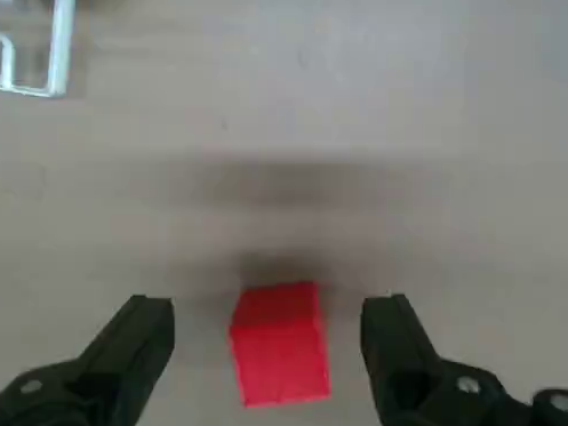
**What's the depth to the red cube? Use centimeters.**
22.8 cm

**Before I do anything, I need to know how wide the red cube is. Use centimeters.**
4.8 cm

